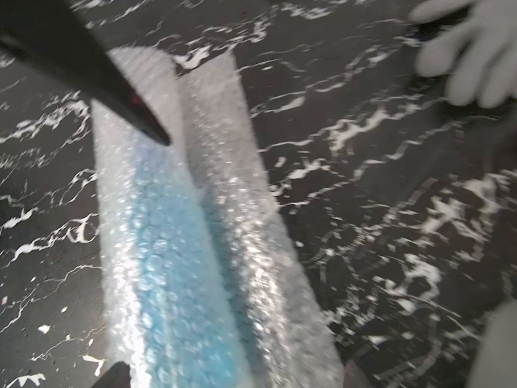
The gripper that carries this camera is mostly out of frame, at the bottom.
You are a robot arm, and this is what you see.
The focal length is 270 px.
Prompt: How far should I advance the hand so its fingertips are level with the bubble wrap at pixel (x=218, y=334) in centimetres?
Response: about 6 cm

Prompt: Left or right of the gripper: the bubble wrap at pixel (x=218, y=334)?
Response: left

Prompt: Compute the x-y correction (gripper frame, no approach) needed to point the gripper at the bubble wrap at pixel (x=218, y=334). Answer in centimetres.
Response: left by 1 cm, down by 4 cm

